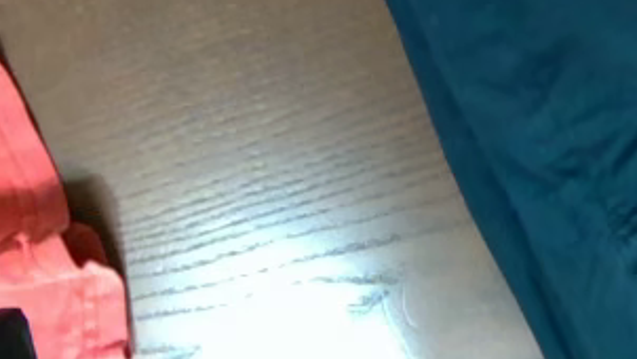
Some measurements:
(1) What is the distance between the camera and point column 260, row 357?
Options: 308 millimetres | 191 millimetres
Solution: 308 millimetres
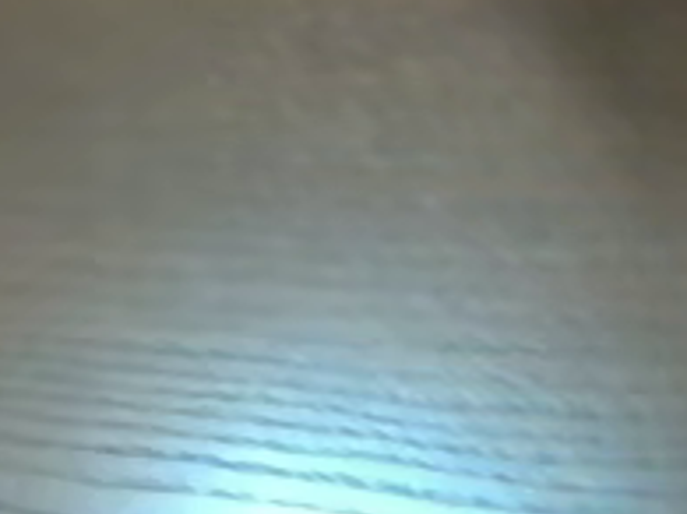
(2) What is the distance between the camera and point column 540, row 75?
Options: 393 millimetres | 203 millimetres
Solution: 203 millimetres
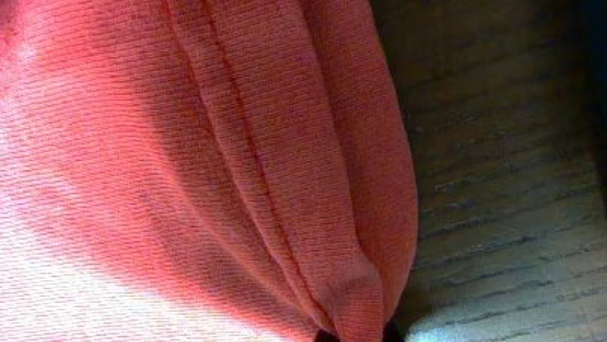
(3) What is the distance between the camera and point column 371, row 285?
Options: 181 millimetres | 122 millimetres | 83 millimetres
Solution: 83 millimetres
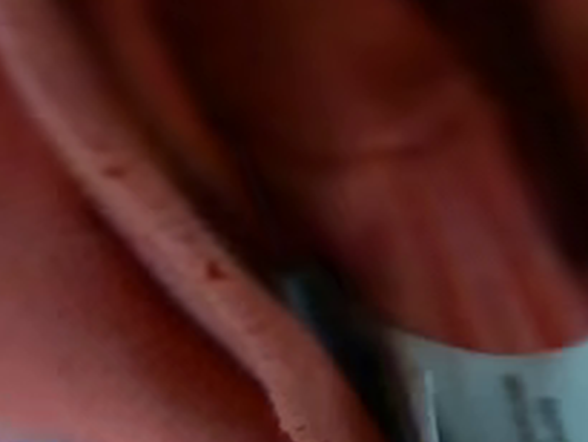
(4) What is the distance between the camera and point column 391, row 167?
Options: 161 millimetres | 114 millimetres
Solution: 114 millimetres
